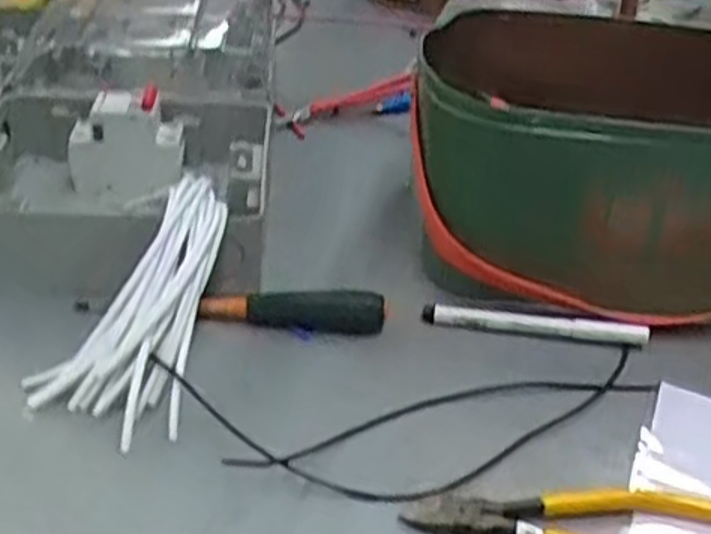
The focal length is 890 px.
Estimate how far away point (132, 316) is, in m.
0.498
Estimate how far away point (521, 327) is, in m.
0.567
